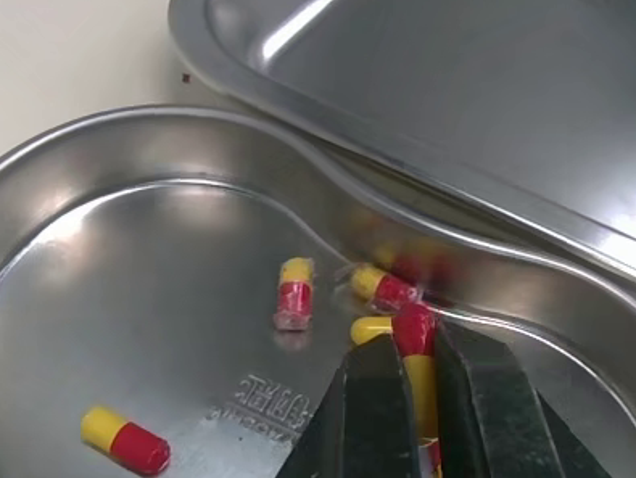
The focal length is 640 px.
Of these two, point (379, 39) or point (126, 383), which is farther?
point (379, 39)

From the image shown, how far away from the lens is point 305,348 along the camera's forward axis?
0.482ft

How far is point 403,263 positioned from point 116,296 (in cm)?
6.9

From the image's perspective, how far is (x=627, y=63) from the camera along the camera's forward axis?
217mm

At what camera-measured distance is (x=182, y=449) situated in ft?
0.431

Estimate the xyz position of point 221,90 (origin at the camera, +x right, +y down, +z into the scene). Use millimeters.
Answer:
(-25, -39, 173)

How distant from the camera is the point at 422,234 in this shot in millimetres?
146

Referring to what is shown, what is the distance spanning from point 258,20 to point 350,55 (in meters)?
0.031

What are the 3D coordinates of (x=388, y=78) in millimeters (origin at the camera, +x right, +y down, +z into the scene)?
(23, -51, 207)

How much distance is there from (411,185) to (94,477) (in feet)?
0.312

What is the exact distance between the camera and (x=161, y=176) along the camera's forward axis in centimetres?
16.9

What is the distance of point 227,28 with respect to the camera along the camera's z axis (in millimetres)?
194

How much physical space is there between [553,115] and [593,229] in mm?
68

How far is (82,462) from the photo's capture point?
0.417 feet

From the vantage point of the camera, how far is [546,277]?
0.141 metres

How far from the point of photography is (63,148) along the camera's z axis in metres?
0.159

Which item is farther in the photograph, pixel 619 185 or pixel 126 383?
pixel 619 185

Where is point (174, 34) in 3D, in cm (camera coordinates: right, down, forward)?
(-3.9, -5.5, 18.1)

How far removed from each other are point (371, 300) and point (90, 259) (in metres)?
0.069

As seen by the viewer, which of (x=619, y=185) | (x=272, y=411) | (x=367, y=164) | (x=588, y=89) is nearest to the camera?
(x=272, y=411)

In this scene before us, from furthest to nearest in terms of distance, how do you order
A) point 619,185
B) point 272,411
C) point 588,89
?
point 588,89
point 619,185
point 272,411

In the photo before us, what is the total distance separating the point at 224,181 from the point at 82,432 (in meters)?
0.072

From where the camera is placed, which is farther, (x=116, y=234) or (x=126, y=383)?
(x=116, y=234)
